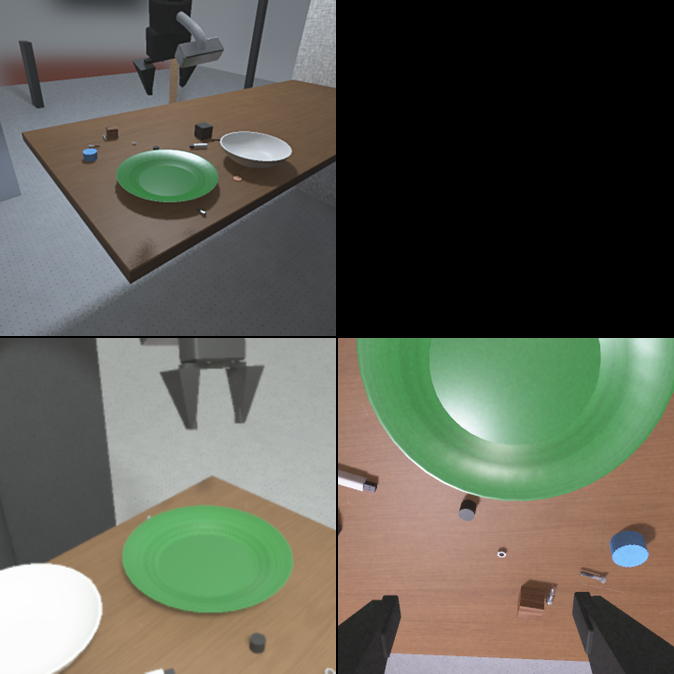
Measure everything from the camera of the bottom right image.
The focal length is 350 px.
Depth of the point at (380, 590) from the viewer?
That's 50.3 centimeters.
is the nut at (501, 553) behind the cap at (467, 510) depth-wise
Yes.
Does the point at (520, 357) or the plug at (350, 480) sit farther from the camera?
I think the plug at (350, 480).
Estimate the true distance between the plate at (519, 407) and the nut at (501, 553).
~19.1 centimeters
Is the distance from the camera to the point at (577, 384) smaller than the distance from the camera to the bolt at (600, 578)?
Yes.
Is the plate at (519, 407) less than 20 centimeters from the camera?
No.
